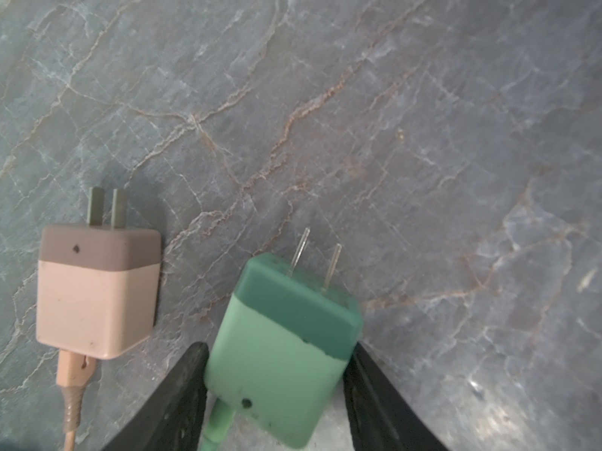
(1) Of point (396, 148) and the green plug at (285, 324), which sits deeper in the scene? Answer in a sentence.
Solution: Of the pair point (396, 148) and the green plug at (285, 324), the one farther out is point (396, 148).
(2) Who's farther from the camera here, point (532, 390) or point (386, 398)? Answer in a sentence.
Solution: Ranking point (532, 390) and point (386, 398) by depth, the farther comes out as point (532, 390).
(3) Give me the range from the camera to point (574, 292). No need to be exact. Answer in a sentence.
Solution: The depth of point (574, 292) is 0.09 m.
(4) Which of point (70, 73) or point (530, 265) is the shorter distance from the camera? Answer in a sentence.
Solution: Between point (70, 73) and point (530, 265), the lens is nearest to point (530, 265).
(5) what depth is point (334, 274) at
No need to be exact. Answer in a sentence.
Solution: Point (334, 274) appears at a camera distance of 0.10 m.
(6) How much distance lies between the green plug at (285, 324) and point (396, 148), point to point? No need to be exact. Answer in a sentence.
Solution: The distance from the green plug at (285, 324) to point (396, 148) is 0.07 m.
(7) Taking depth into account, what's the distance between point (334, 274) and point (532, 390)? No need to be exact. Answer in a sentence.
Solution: distance from point (334, 274) to point (532, 390) is roughly 0.07 m
